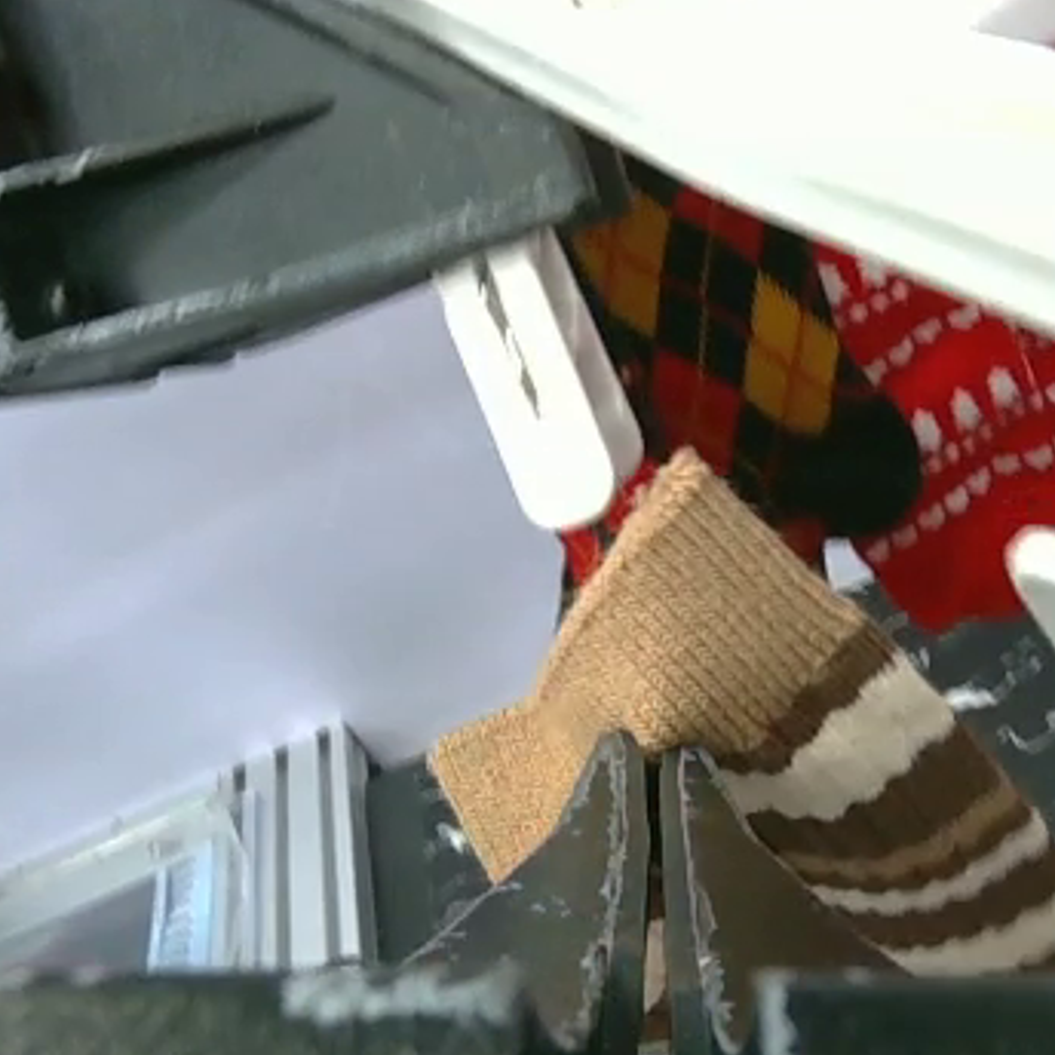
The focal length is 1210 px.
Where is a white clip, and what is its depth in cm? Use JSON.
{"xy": [544, 384], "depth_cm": 16.6}
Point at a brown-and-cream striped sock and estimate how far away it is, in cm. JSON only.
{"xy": [814, 752], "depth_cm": 14.7}
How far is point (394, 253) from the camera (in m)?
0.157
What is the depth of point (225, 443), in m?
0.627
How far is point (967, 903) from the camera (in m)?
0.159
